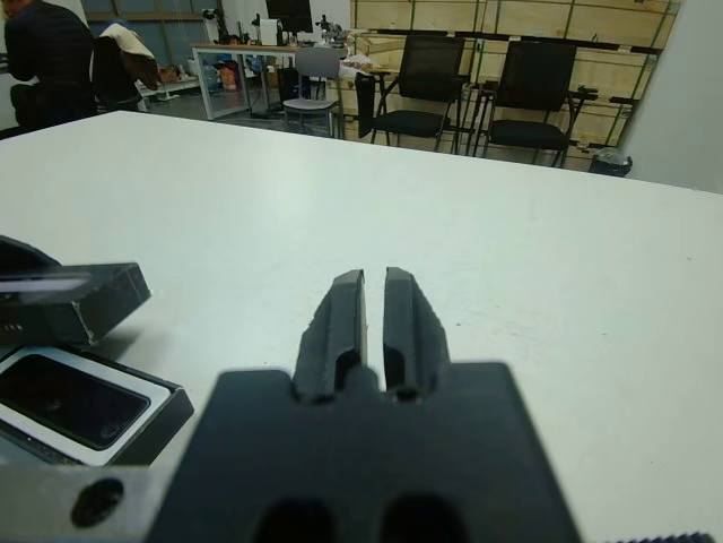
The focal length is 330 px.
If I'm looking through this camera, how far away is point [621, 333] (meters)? 0.239 m
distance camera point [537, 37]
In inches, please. 81.3 in
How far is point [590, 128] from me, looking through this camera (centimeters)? 220.4 cm
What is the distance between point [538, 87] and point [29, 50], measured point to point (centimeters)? 255.9 cm
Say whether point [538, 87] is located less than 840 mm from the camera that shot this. no
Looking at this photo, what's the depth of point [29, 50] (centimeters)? 130.2 cm
